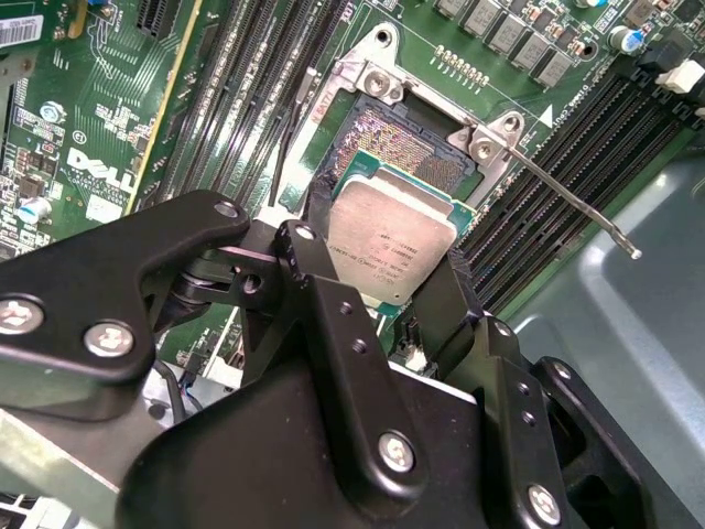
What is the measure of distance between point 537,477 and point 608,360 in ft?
0.34

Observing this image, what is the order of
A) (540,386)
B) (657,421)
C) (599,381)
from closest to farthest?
(540,386) → (657,421) → (599,381)

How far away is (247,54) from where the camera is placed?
147mm

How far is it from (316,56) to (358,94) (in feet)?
0.06

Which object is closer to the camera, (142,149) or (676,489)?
(676,489)

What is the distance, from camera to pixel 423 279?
0.15 metres

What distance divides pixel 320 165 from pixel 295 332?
9.3 cm

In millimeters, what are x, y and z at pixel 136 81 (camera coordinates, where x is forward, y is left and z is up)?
(154, 77, 65)

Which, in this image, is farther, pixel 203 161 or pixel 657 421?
pixel 203 161

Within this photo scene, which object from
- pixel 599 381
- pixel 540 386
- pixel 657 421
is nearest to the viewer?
pixel 540 386

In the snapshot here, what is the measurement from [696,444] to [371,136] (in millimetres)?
138

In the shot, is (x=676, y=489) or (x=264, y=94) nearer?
(x=676, y=489)

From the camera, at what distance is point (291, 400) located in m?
0.07

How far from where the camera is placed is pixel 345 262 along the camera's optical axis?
14.9cm

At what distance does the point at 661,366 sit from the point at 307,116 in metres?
0.15

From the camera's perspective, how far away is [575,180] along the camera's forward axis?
0.17 m

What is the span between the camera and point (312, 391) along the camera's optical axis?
0.07 meters

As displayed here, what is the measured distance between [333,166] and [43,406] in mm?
128

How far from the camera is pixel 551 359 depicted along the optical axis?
117 mm

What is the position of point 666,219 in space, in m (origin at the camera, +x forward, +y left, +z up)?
(0.164, -0.121, 0.016)

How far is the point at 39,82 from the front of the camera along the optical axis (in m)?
0.15

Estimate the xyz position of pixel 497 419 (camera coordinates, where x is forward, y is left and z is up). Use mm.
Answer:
(84, -28, -30)

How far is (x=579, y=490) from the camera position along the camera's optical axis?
0.10 m
